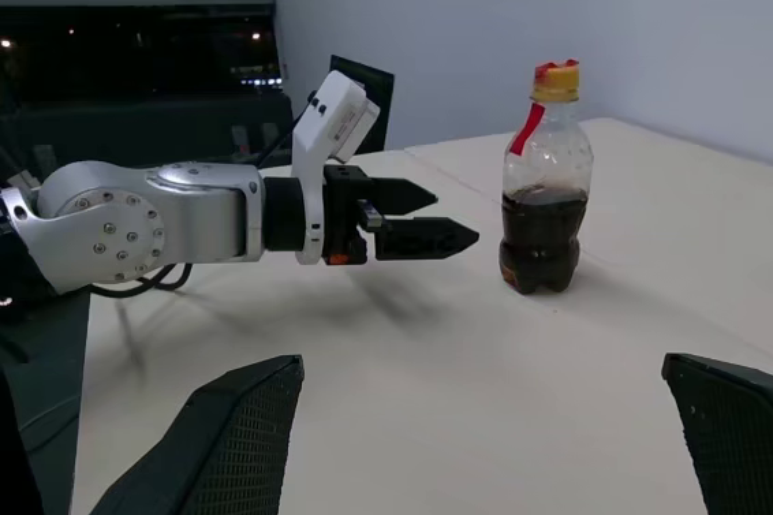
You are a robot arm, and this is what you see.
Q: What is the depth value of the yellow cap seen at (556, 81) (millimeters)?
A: 356 millimeters
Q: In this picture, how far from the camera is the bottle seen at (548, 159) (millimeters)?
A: 373 millimeters
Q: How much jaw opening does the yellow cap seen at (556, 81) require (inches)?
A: 1.1 inches
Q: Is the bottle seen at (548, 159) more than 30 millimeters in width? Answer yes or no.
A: Yes
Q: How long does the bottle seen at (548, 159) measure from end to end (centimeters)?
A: 15.7 centimeters
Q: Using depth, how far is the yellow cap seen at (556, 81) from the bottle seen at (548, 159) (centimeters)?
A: 5.0 centimeters
